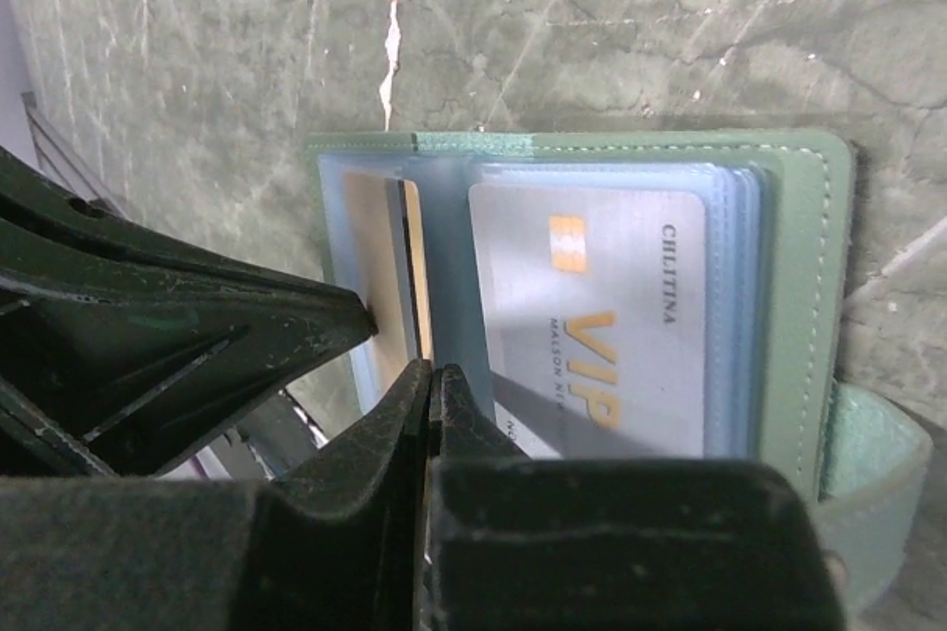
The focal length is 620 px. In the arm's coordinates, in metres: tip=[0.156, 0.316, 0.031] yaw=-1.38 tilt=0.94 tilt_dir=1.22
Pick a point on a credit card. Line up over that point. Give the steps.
Credit card: at (592, 272)
Going straight down, the gripper lands at: (476, 354)
Offset right in the image ≈ 0.033 m
Offset up in the image ≈ 0.034 m
Image right, in the arm's axes = (cos(yaw), sin(yaw)) = (cos(-1.38), sin(-1.38)) = (0.190, -0.982)
Image up, in the arm's axes = (-sin(yaw), cos(yaw)) = (0.982, 0.190)
Move = offset right × image right + offset up × image up = 0.033 × (0.190, -0.982) + 0.034 × (0.982, 0.190) = (0.040, -0.026) m
New position = tip + move = (0.156, 0.316) + (0.040, -0.026) = (0.196, 0.290) m
Distance to move = √(0.040² + (-0.026)²) = 0.048 m
Lined up before moving (within 0.02 m)? 0.048 ≥ 0.02, so no
